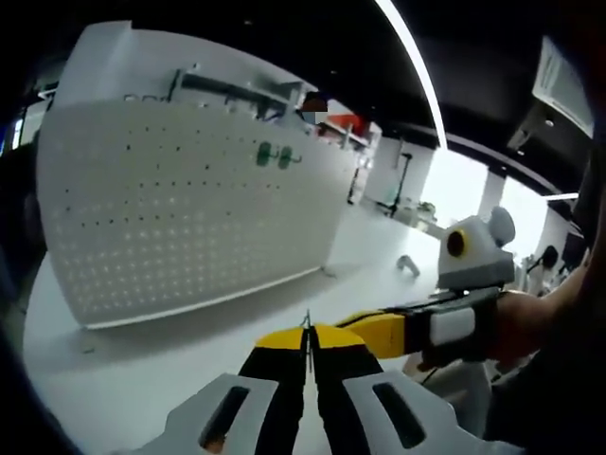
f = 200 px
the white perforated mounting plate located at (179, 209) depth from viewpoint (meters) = 0.266
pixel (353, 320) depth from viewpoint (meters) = 0.126
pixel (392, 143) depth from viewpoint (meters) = 4.839
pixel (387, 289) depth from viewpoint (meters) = 0.623
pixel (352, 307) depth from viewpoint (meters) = 0.499
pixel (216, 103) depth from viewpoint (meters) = 2.105
